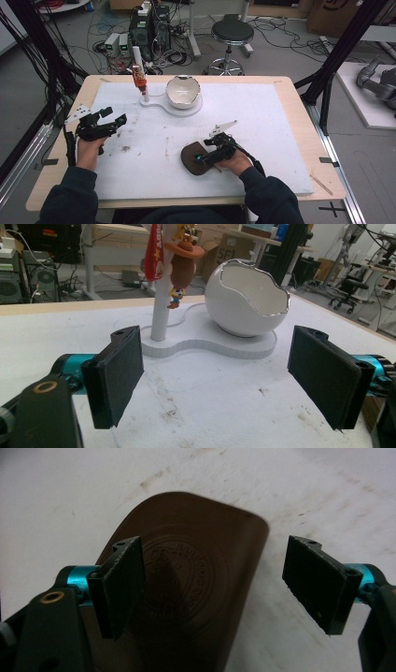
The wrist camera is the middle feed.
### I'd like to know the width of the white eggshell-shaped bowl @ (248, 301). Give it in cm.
About 12.7cm, judging by the image.

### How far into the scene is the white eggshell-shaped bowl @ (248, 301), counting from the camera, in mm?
Somewhere near 274mm.

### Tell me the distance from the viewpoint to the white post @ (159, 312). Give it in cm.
25.4cm.

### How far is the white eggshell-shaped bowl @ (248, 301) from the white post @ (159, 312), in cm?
They're about 11.9cm apart.

